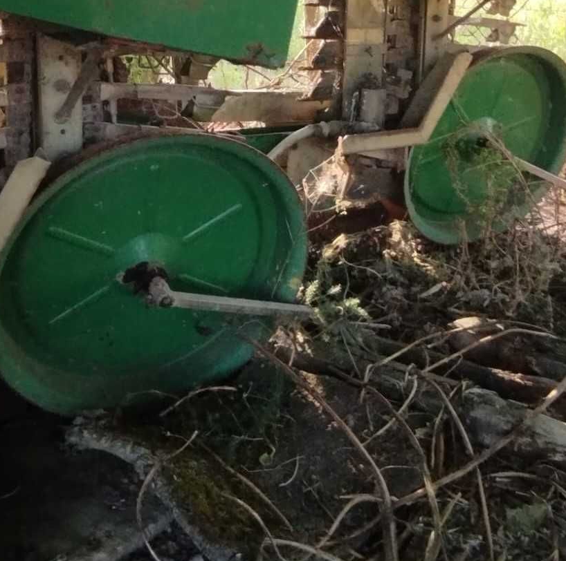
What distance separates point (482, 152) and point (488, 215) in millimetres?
303

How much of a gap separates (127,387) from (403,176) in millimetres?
1595

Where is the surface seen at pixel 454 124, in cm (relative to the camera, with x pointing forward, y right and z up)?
(384, 75, 68)

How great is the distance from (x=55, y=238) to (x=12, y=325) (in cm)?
31

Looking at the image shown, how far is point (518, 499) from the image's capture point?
2.45 meters

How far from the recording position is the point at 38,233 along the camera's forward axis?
231cm

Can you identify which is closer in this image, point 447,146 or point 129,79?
point 129,79

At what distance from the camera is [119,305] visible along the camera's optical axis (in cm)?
256

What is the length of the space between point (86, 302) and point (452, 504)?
1.15m

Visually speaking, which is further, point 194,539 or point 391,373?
point 391,373

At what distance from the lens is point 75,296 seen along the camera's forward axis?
247cm

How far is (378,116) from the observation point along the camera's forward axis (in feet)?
11.7

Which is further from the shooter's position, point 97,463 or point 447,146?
point 447,146

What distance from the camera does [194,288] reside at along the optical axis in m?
2.69

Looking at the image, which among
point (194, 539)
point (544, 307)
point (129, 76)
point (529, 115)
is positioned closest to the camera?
point (194, 539)

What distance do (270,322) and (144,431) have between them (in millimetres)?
556

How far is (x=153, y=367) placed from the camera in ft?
9.08

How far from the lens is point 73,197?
90.5 inches

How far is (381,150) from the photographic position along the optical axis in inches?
139

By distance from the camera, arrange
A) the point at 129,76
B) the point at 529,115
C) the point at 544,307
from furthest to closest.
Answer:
the point at 529,115 > the point at 544,307 > the point at 129,76

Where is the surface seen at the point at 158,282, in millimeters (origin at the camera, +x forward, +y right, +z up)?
(2390, -342, -5)

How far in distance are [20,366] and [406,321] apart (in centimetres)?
151

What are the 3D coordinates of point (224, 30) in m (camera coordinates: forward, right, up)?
(1.92, -0.13, 0.56)
